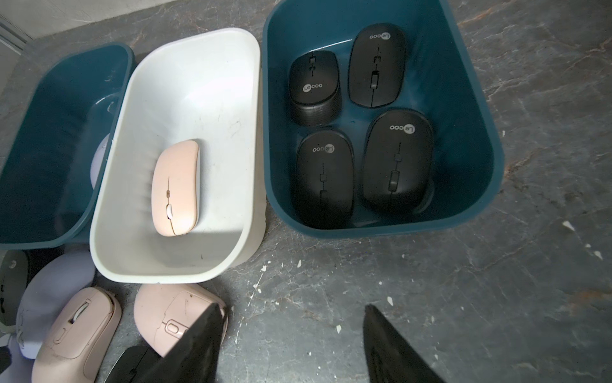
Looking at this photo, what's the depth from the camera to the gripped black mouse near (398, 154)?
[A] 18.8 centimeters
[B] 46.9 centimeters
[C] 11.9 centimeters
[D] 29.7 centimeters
A
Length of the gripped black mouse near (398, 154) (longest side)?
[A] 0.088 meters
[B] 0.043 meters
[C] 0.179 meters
A
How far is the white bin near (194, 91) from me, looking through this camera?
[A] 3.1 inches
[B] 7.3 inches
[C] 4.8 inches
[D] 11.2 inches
D
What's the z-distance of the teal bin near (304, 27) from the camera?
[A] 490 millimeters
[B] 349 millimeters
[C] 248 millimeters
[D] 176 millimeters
C
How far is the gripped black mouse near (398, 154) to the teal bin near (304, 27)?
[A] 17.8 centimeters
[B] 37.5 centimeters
A
